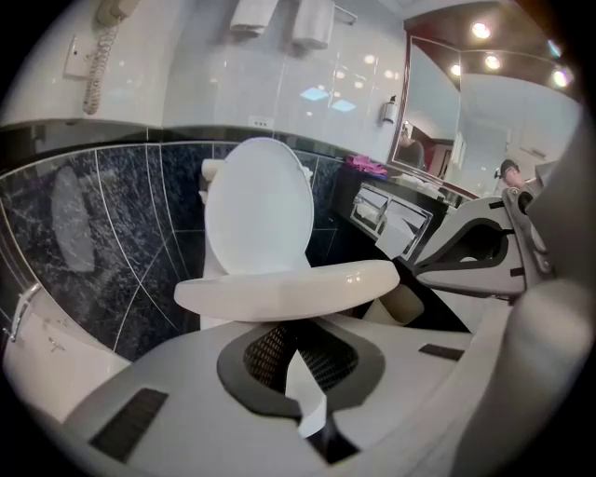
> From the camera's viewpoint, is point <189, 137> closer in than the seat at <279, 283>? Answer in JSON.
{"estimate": false}
